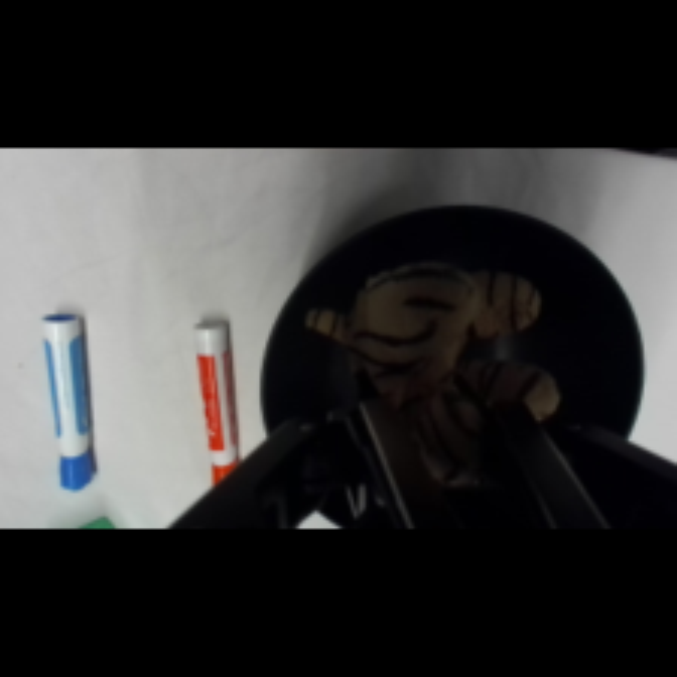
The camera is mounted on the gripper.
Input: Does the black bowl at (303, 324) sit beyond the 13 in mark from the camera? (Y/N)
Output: N
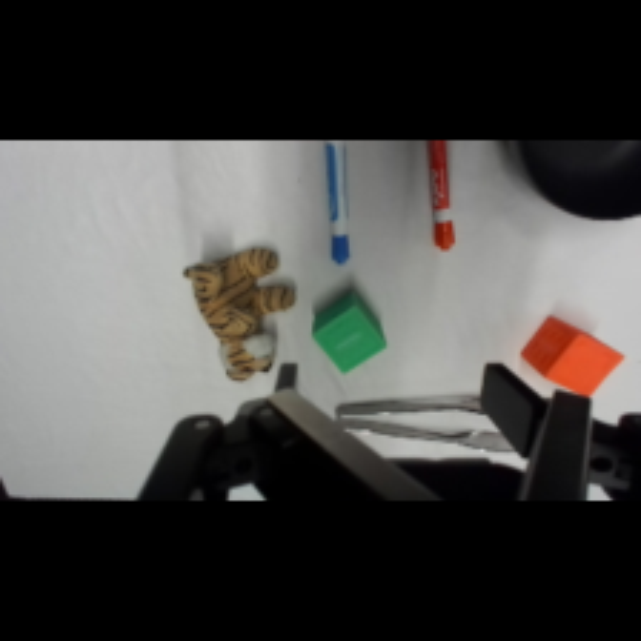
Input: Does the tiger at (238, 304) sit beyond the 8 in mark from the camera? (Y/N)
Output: Y
